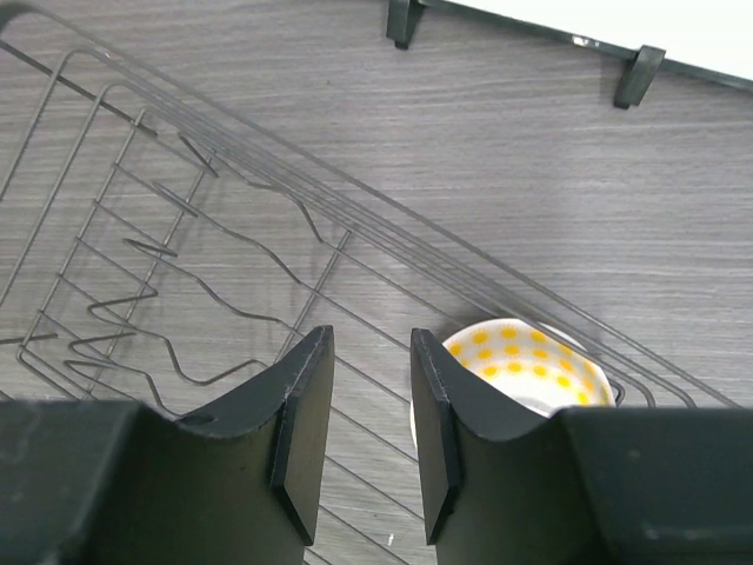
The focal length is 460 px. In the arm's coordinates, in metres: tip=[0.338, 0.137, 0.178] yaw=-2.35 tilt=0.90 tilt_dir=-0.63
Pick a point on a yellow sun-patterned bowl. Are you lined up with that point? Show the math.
Yellow sun-patterned bowl: at (519, 359)
Spot straight below the gripper: (418, 312)
Gap right in the image ≈ 0.063 m
Gap up in the image ≈ -0.026 m
Image right, in the arm's axes = (cos(yaw), sin(yaw)) = (cos(-2.35), sin(-2.35)) = (-0.703, -0.711)
Image up, in the arm's axes = (-sin(yaw), cos(yaw)) = (0.711, -0.703)
Move = gap right × image right + gap up × image up = 0.063 × (-0.703, -0.711) + (-0.026) × (0.711, -0.703) = (-0.063, -0.027) m
Goal = tip + move = (0.338, 0.137) + (-0.063, -0.027) = (0.275, 0.110) m
Length of the move = √((-0.063)² + (-0.027)²) = 0.069 m
Lined up (within 0.02 m)? 0.069 ≥ 0.02, so no
